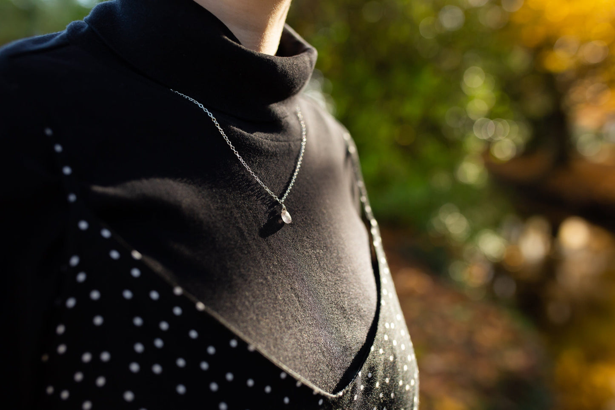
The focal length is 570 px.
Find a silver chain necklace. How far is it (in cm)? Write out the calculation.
Location: (251, 172)
Edges: (170, 88), (292, 184)
Apparent size = √((292 − 170)² + (184 − 88)²) = 155 px
True size ≈ 10.0 cm
Depth = focal length × true size ÷ apparent size = 570 × 10.0 ÷ 155 = 36.8 cm
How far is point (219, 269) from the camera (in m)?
0.324
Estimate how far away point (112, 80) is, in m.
0.320
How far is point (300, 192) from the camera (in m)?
0.396
